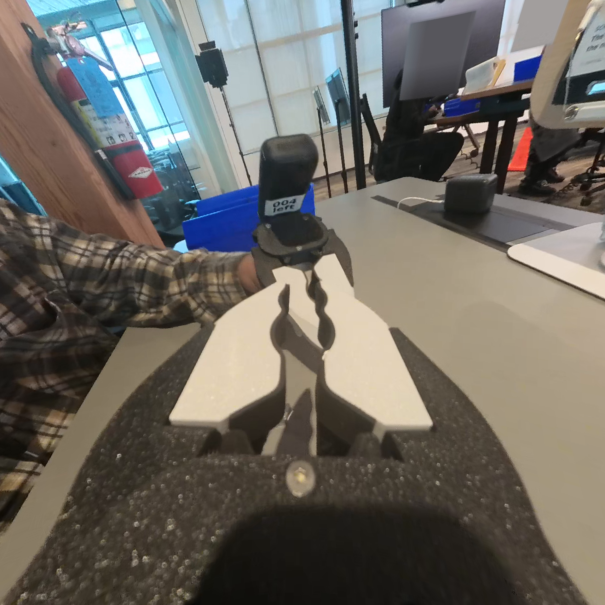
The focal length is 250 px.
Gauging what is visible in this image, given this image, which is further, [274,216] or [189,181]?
[189,181]

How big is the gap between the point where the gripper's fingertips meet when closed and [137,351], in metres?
0.321

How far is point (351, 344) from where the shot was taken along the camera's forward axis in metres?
0.087

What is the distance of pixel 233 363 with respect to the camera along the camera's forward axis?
0.258 feet

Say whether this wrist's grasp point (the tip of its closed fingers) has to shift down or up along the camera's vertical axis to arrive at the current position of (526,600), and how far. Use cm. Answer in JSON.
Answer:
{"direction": "down", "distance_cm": 5.2}

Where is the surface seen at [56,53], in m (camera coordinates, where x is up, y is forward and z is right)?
(0.584, 0.595, -0.578)

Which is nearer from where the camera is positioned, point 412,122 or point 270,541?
point 270,541

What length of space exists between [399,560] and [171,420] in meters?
0.054

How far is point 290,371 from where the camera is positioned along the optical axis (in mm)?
268

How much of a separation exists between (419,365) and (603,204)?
3.004m

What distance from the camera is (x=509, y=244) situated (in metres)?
0.375

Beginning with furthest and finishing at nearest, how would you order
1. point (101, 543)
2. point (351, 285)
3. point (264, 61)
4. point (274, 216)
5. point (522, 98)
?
point (264, 61) > point (522, 98) > point (274, 216) > point (351, 285) > point (101, 543)

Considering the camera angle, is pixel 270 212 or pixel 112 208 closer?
pixel 270 212

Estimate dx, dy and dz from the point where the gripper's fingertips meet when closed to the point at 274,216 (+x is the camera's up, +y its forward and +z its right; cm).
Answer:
(8.0, 12.0, -2.9)

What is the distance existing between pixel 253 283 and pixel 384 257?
0.227 meters

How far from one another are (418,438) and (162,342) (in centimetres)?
37.4

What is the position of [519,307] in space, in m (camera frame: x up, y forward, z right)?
(-0.005, 0.272, 0.232)

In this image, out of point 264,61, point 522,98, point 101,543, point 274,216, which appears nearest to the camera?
point 101,543

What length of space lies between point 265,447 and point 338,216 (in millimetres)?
567

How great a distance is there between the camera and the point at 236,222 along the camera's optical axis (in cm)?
52.9

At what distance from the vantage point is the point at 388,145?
2.158m

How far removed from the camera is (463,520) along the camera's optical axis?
0.044m

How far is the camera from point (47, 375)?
0.316 metres

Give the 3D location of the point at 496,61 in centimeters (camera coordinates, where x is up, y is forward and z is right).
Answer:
(199.2, 210.2, 160.8)

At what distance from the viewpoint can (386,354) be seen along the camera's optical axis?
0.083 meters

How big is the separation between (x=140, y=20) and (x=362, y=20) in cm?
324.6

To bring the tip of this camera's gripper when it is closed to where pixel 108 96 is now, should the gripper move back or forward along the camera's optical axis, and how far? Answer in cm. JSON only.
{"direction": "forward", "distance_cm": 48.0}
